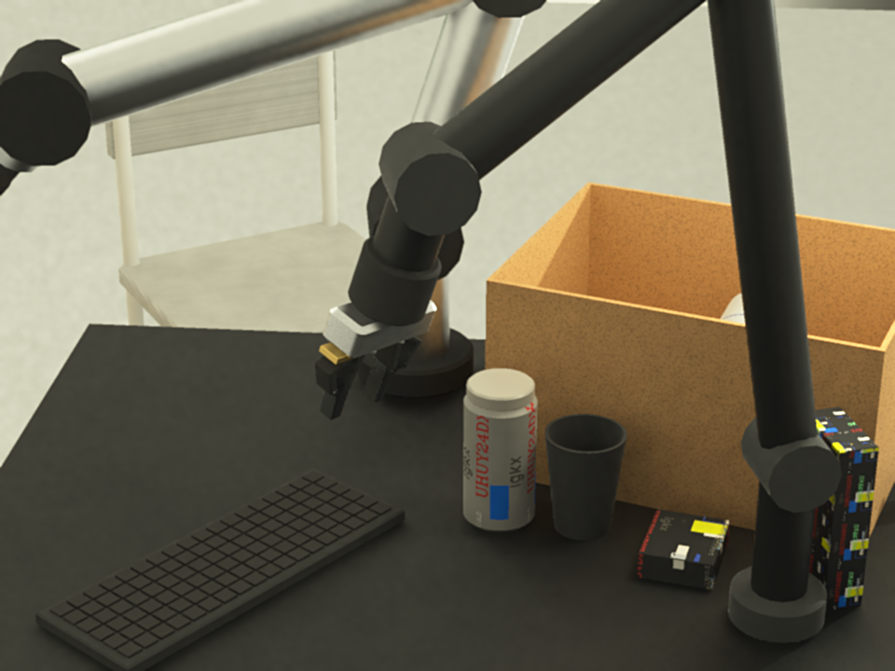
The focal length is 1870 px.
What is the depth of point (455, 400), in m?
2.120
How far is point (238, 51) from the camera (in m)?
1.930
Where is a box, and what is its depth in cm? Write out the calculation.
Pixel: (683, 549)
Edge pixels: (643, 542), (723, 555)
Apparent size = sqrt((723 - 643)^2 + (555 - 542)^2) = 81 px
True size ≈ 7.7 cm
Depth = focal length * true size / apparent size = 1870 * 7.7 / 81 = 177.8 cm
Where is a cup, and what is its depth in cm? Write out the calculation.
Pixel: (584, 472)
Edge pixels: (583, 414), (596, 538)
Apparent size = sqrt((596 - 583)^2 + (538 - 414)^2) = 125 px
True size ≈ 12.4 cm
Depth = focal length * true size / apparent size = 1870 * 12.4 / 125 = 185.5 cm
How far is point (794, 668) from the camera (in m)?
1.659
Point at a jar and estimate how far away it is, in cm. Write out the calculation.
Pixel: (500, 450)
Edge pixels: (500, 368), (500, 531)
Apparent size = 531 - 368 = 163 px
True size ≈ 16.2 cm
Depth = focal length * true size / apparent size = 1870 * 16.2 / 163 = 185.9 cm
